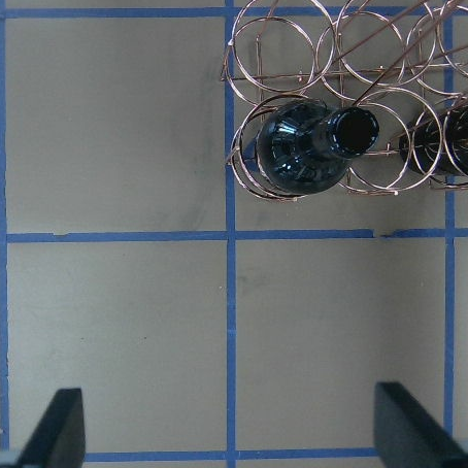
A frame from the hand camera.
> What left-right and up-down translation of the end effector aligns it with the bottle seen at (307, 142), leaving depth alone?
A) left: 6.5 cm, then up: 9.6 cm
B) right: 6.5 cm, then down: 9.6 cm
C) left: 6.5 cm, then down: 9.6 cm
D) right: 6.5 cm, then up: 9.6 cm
D
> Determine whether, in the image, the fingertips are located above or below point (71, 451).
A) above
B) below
A
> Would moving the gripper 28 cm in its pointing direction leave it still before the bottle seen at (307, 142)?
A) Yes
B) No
B
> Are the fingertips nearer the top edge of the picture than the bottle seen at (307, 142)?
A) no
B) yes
A
